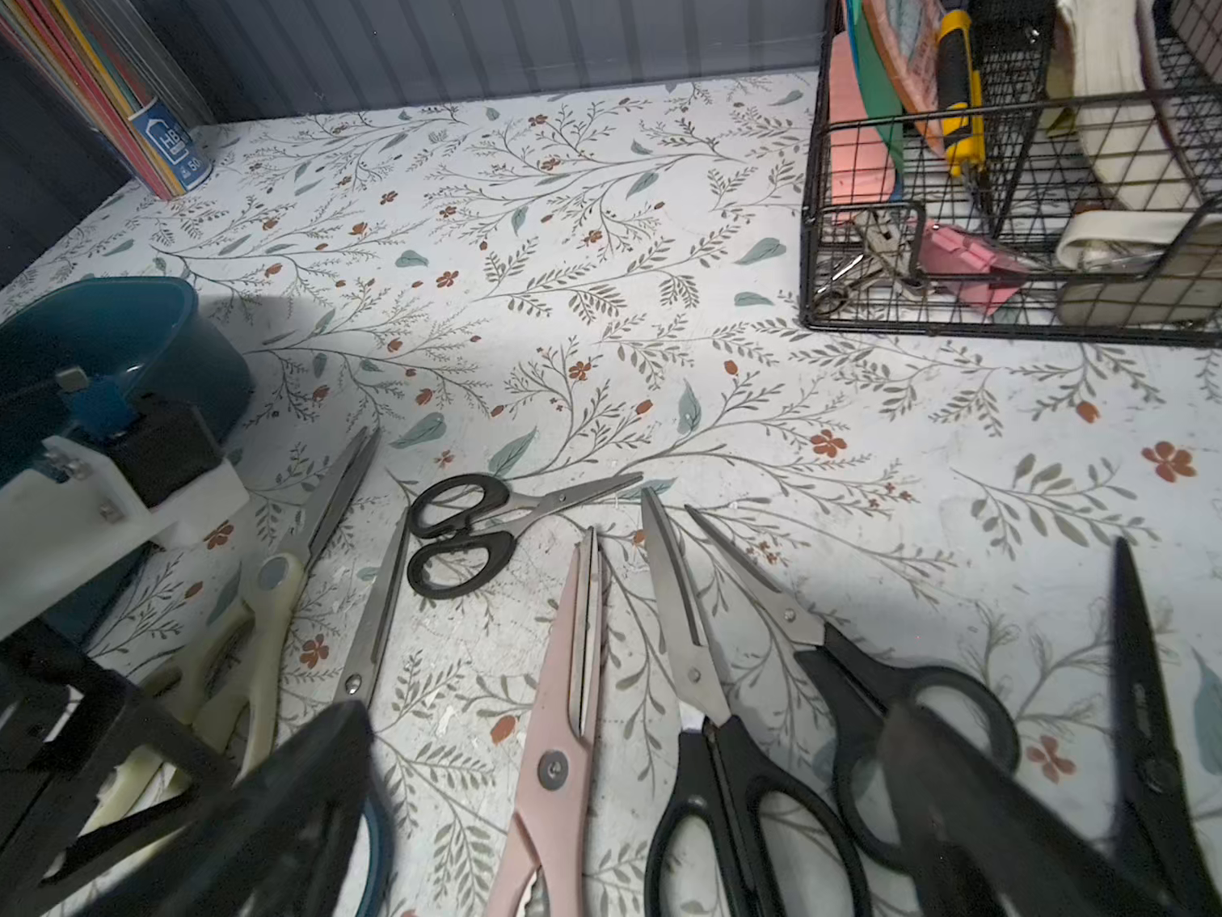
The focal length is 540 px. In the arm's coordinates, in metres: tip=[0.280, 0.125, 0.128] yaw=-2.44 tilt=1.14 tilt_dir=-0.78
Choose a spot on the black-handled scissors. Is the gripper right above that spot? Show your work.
Black-handled scissors: pixel (728, 762)
Where the gripper would land: (705, 805)
Offset right in the image: about 0.010 m
Offset up in the image: about 0.011 m
Image right, in the arm's axes = (cos(yaw), sin(yaw)) = (cos(-2.44), sin(-2.44)) = (-0.764, -0.645)
Image up, in the arm's axes = (-sin(yaw), cos(yaw)) = (0.645, -0.764)
Move = offset right * image right + offset up * image up = 0.010 * (-0.764, -0.645) + 0.011 * (0.645, -0.764) = (-0.001, -0.015) m
New position = tip + move = (0.280, 0.125) + (-0.001, -0.015) = (0.279, 0.110) m
Length of the move = sqrt((-0.001)^2 + (-0.015)^2) = 0.015 m
Lined up (within 0.02 m)? 0.015 < 0.02, so yes
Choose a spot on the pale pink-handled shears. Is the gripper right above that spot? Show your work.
Pale pink-handled shears: pixel (552, 771)
Where the gripper would land: (705, 805)
Offset right in the image: about -0.055 m
Offset up in the image: about 0.010 m
Image right, in the arm's axes = (cos(yaw), sin(yaw)) = (cos(-2.44), sin(-2.44)) = (-0.764, -0.645)
Image up, in the arm's axes = (-sin(yaw), cos(yaw)) = (0.645, -0.764)
Move = offset right * image right + offset up * image up = -0.055 * (-0.764, -0.645) + 0.010 * (0.645, -0.764) = (0.048, 0.028) m
New position = tip + move = (0.280, 0.125) + (0.048, 0.028) = (0.328, 0.153) m
Length of the move = sqrt(0.048^2 + 0.028^2) = 0.056 m
Lined up (within 0.02 m)? 0.056 >= 0.02, so no
